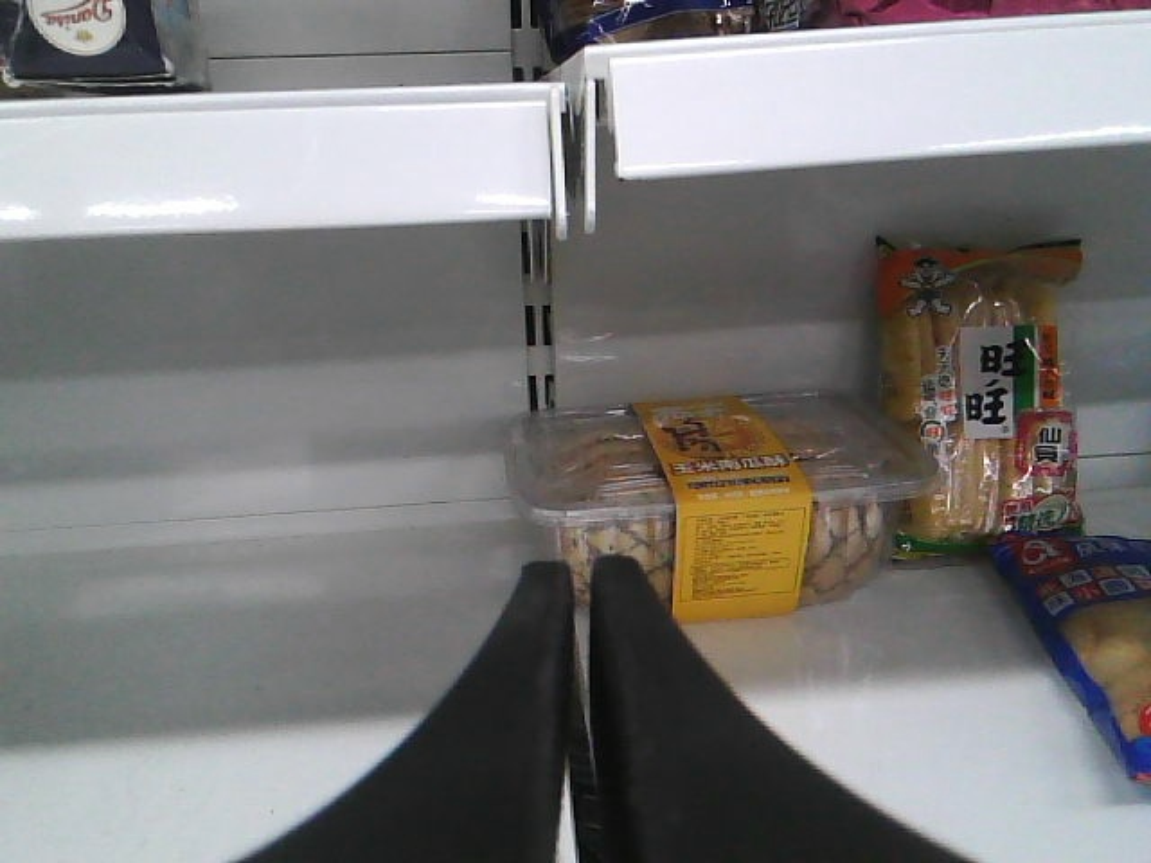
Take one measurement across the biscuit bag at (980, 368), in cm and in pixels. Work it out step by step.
Actual span ≈ 18.8 cm
Edge pixels: (980, 250), (980, 549)
Span in the image = 549 − 250 = 299 px
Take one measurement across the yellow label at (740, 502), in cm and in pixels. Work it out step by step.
Actual span ≈ 7.3 cm
Edge pixels: (676, 514), (810, 489)
Span in the image = √((810 − 676)² + (514 − 489)²) = 136 px
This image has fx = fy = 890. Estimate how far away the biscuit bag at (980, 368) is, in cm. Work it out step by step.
Distance = focal length × actual span ÷ span in the image = 890 × 18.8 ÷ 299 = 56.0 cm
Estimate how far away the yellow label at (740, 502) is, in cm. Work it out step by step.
Distance = focal length × actual span ÷ span in the image = 890 × 7.3 ÷ 136 = 47.8 cm
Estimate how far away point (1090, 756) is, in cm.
40.4
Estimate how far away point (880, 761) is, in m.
0.41
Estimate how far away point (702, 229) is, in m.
0.58
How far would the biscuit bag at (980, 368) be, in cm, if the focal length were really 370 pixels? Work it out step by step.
Distance = focal length × actual span ÷ span in the image = 370 × 18.8 ÷ 299 = 23.3 cm
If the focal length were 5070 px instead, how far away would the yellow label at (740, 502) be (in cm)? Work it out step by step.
Distance = focal length × actual span ÷ span in the image = 5070 × 7.3 ÷ 136 = 272.1 cm
